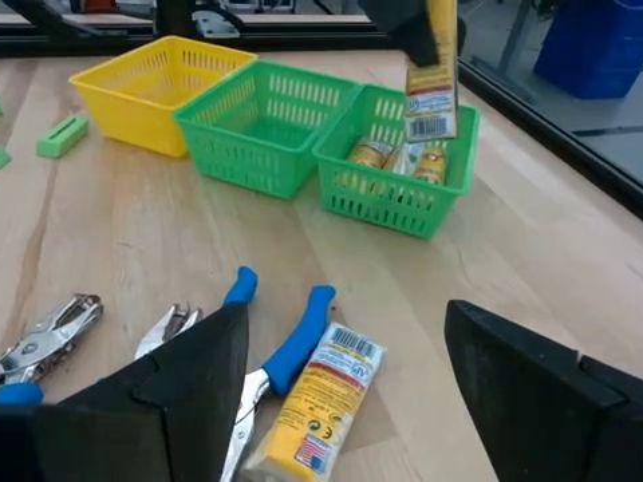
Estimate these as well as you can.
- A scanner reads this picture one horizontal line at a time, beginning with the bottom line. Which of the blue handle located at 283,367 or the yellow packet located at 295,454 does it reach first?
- the yellow packet
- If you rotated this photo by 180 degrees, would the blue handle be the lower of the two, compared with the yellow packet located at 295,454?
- yes
